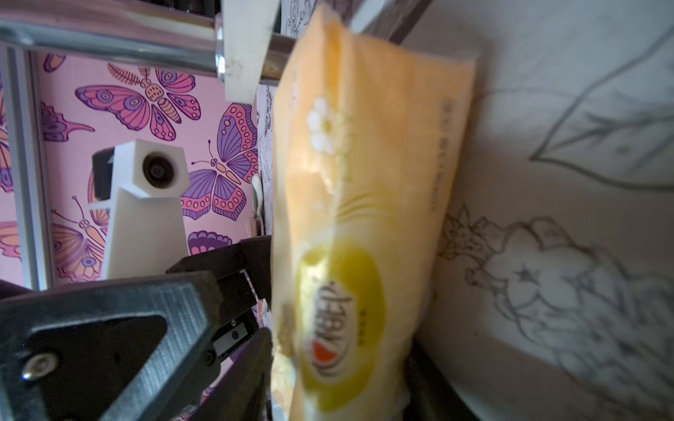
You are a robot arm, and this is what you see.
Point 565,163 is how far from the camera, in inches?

2.0 inches

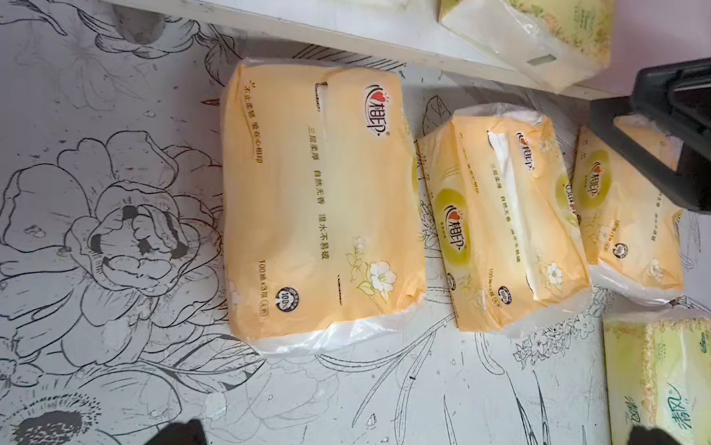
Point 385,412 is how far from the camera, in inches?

10.8 inches

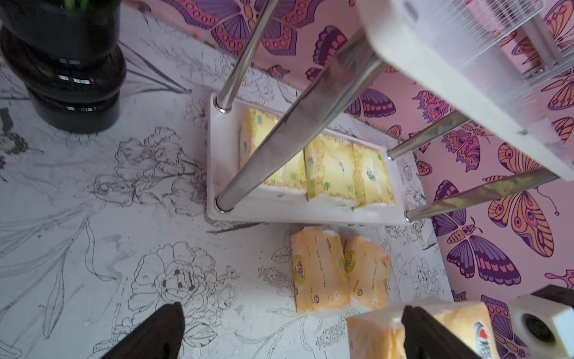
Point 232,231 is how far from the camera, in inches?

15.3 inches

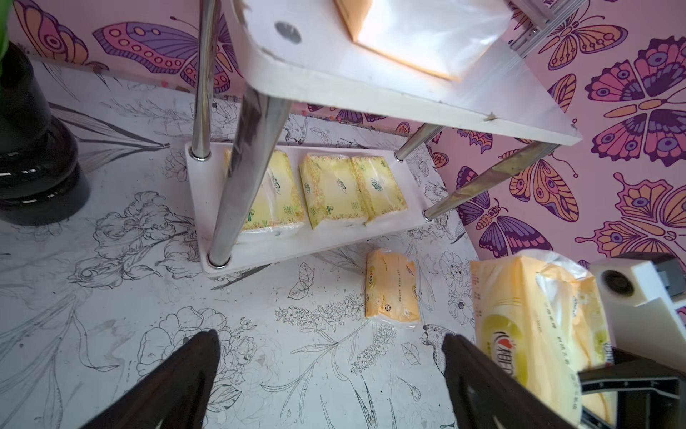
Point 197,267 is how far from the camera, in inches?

14.1 inches

